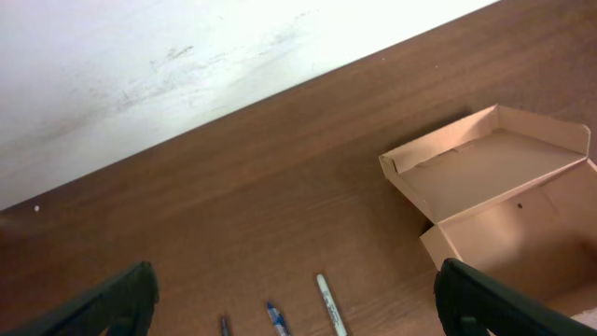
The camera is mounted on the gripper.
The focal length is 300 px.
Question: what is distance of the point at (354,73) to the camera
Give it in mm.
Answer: approximately 563 millimetres

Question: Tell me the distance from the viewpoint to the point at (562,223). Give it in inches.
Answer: approximately 16.3 inches

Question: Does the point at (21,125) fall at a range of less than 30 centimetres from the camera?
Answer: no

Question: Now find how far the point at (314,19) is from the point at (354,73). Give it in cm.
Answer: approximately 14.1 centimetres

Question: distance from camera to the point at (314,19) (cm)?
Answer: approximately 45.7 centimetres

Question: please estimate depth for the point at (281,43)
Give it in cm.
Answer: approximately 47.6 centimetres

